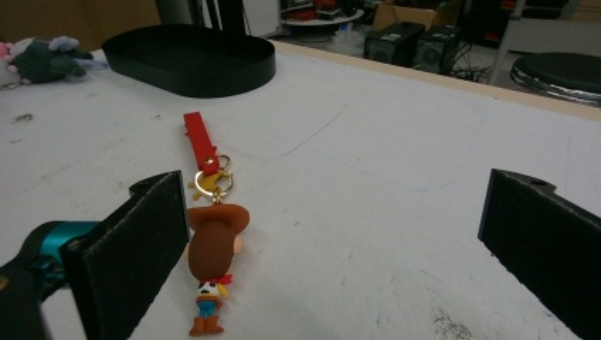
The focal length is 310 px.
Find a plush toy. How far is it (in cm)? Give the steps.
Position in the image: (44, 60)
Opposite edges: (50, 42), (52, 80)
Size in pixels = √((52 - 50)² + (80 - 42)²) = 38 px
True size ≈ 5.0 cm
Distance = focal length · true size / size in pixels = 310 · 5.0 / 38 = 40.8 cm
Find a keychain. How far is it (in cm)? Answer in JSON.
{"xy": [217, 221], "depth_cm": 18.2}
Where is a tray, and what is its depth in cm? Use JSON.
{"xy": [203, 63], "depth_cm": 46.6}
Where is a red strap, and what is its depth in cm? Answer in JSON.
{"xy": [206, 152], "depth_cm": 25.7}
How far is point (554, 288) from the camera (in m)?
0.071
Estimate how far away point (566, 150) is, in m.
0.263
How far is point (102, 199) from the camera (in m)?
0.236
